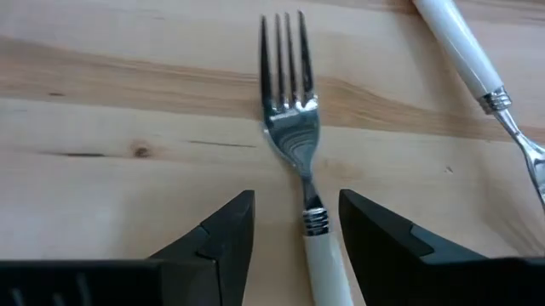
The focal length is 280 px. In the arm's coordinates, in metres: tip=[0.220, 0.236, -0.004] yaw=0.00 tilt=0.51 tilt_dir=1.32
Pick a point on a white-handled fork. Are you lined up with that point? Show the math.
White-handled fork: pixel (300, 153)
Spot straight below the gripper: (297, 202)
Gap right in the picture: about 0.001 m
Gap up in the picture: about 0.020 m
Picture right, in the arm's axes = (cos(yaw), sin(yaw)) = (cos(0.00), sin(0.00)) = (1.000, 0.000)
Picture up, in the arm's axes = (-sin(yaw), cos(yaw)) = (0.000, 1.000)
Move = gap right * picture right + gap up * picture up = 0.001 * (1.000, 0.000) + 0.020 * (0.000, 1.000) = (0.001, 0.020) m
Goal = tip + move = (0.220, 0.236) + (0.001, 0.020) = (0.221, 0.256) m
Distance to move = sqrt(0.001^2 + 0.020^2) = 0.02002 m
Lined up (within 0.02 m)? 0.02002 >= 0.02, so no
